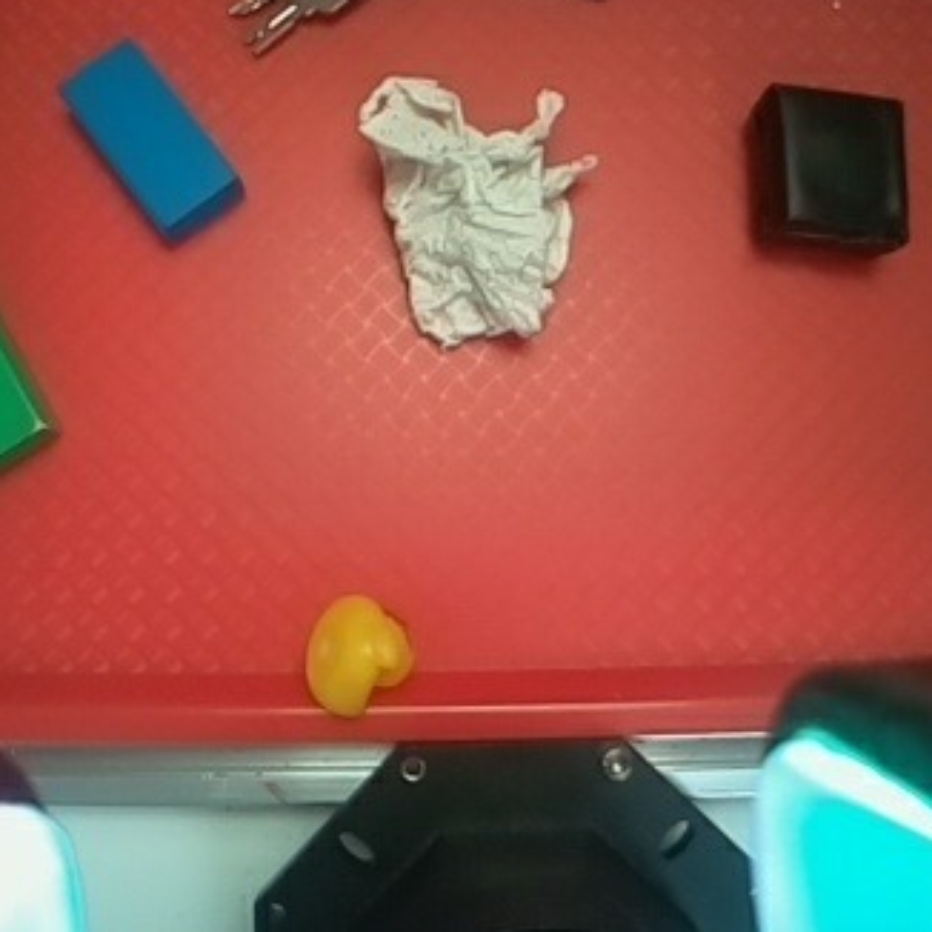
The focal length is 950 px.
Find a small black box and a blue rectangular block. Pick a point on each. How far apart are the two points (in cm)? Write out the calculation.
Small black box: at (830, 170), depth ≈ 27.3 cm
Blue rectangular block: at (155, 141), depth ≈ 28.1 cm
Difference in the image plane ≈ 20.1 cm
Depth difference = 28.1 - 27.3 = 0.8 cm
Total distance = √(difference in the image plane² + depth difference²) = √(20.1² + 0.8²) = 20.1 cm
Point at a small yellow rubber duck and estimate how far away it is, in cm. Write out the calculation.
Position in the image: (358, 653)
Edge pixels: (311, 697), (394, 614)
Size in pixels = √((394 - 311)² + (697 - 614)²) = 117 px
True size ≈ 3.3 cm
Distance = focal length × true size / size in pixels = 950 × 3.3 / 117 = 26.8 cm
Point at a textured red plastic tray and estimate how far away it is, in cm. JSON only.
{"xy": [415, 547], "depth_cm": 28.6}
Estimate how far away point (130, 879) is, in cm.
27.8
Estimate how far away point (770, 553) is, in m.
0.288
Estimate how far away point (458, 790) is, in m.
0.254
